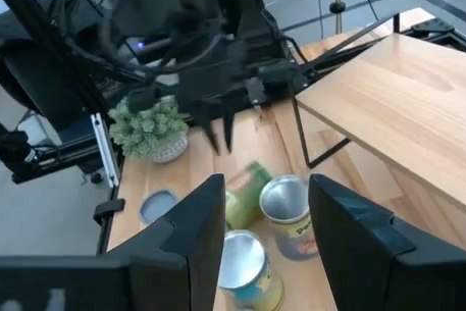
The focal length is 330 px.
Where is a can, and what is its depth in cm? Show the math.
Pixel: (285, 194)
Edge pixels: (280, 177), (293, 259)
Apparent size = √((293 - 280)² + (259 - 177)²) = 83 px
True size ≈ 11.3 cm
Distance from the camera = focal length · true size / apparent size = 330 · 11.3 / 83 = 44.9 cm
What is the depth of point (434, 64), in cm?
42.5
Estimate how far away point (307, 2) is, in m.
3.031
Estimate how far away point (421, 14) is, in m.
0.781
